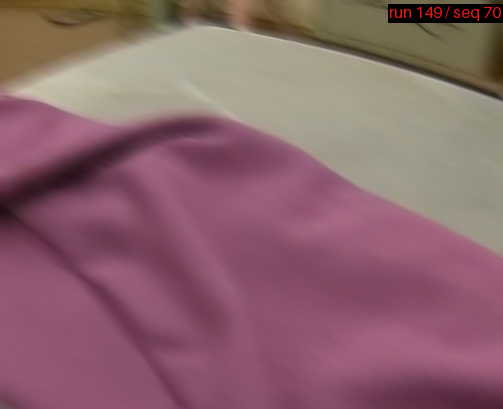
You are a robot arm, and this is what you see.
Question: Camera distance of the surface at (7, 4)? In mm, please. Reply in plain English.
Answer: About 3625mm from the camera.

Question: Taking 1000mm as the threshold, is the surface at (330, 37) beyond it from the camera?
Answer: Yes.

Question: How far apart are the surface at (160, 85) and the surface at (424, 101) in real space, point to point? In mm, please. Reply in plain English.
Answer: About 267mm, straight-line.

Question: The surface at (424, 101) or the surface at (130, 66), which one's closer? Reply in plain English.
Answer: the surface at (424, 101)

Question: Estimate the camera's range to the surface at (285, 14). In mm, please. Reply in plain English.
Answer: The camera is 2309mm from the surface at (285, 14).

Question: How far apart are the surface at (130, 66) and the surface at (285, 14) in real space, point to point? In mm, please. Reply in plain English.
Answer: Roughly 1872mm in a straight line.

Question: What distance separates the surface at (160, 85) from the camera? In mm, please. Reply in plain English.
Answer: I'd estimate 537mm.

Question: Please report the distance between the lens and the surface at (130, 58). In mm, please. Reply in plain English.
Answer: Around 622mm.

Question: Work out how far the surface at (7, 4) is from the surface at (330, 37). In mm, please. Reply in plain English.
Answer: 3020mm

